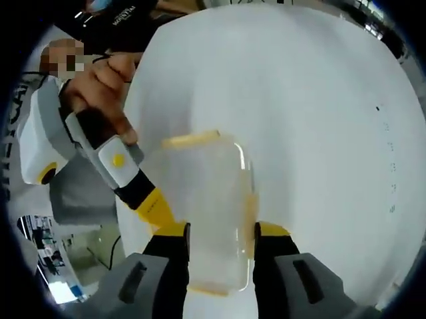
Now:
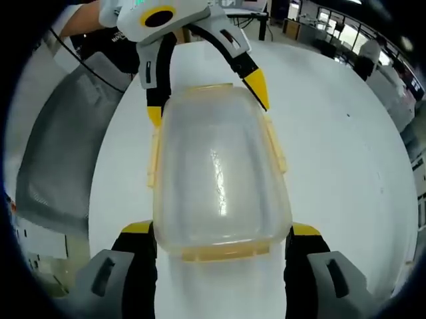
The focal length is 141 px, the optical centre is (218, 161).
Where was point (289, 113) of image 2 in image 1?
[304, 105]
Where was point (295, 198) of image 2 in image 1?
[289, 208]
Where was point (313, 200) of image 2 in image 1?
[309, 212]
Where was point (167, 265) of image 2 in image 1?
hidden
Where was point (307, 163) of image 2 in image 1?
[313, 170]
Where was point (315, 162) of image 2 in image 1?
[323, 170]
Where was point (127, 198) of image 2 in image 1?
hidden
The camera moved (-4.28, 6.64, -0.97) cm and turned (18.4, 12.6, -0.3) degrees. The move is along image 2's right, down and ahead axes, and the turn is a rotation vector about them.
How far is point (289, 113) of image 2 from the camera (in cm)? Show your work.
Same point in image 1: (304, 105)
Lens distortion: too large to triangulate
Depth ≈ 22.9 cm
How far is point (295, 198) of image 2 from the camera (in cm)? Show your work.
Same point in image 1: (289, 208)
Lens distortion: too large to triangulate
Depth ≈ 16.5 cm
